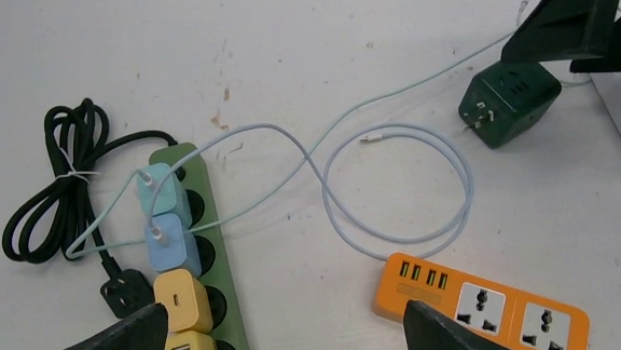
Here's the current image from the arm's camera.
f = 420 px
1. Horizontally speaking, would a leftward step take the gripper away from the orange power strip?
yes
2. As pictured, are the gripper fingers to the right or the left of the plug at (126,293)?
right
